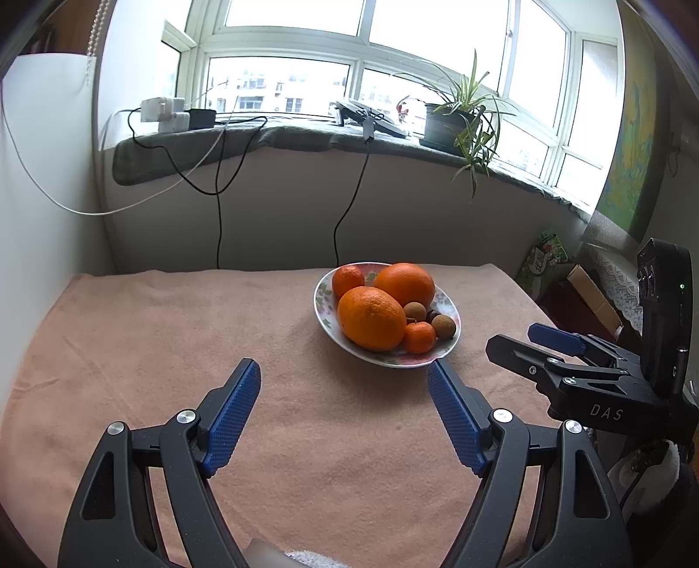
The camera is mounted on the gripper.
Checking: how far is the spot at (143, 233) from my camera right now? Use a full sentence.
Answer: The distance from the camera to the spot at (143, 233) is 41.3 centimetres.
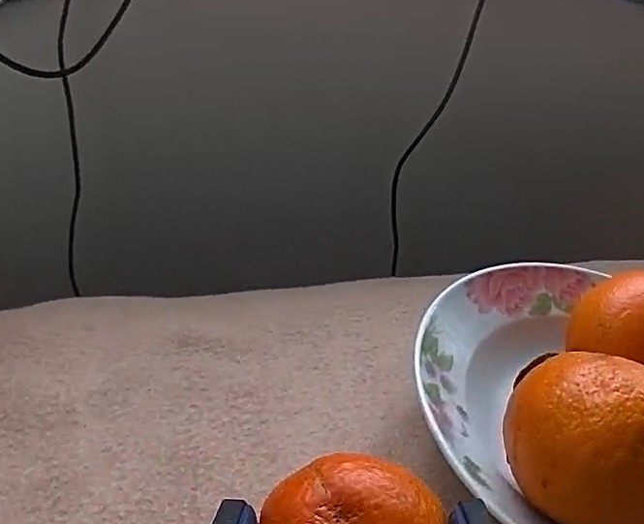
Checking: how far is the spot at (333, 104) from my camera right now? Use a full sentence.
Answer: The distance from the camera to the spot at (333, 104) is 39.8 centimetres.
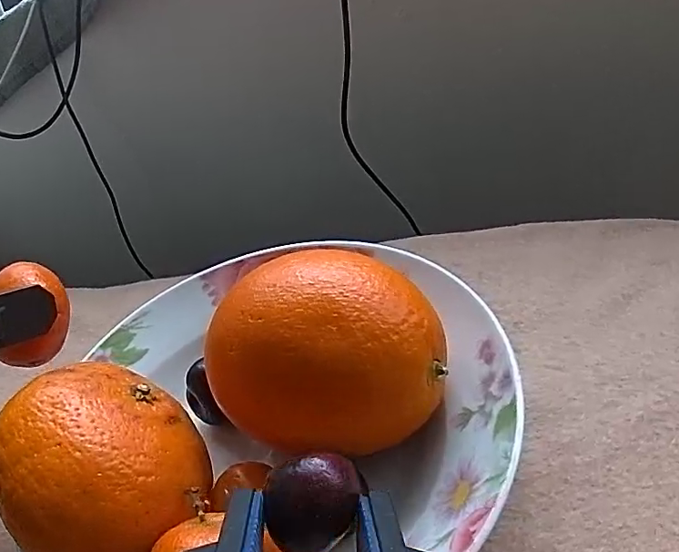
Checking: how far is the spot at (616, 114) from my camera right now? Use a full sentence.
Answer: The distance from the camera to the spot at (616, 114) is 33.9 centimetres.
